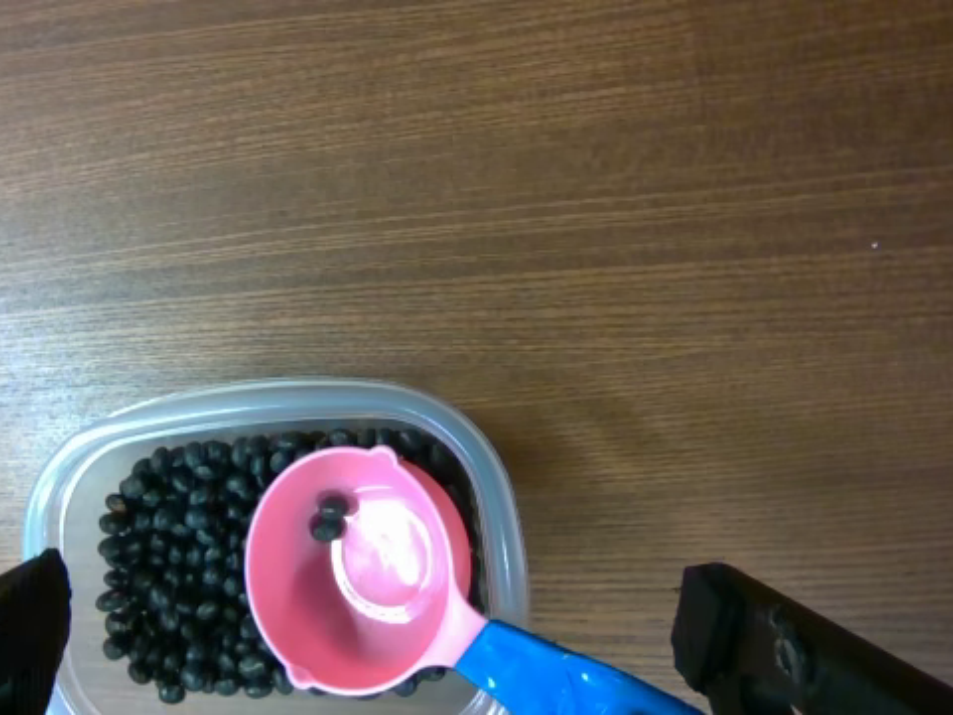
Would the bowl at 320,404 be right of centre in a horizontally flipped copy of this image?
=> yes
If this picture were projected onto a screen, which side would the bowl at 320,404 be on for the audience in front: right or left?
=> left
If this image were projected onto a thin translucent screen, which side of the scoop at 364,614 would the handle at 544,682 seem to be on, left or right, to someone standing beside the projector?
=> right
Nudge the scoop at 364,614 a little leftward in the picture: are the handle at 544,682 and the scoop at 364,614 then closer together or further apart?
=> further apart
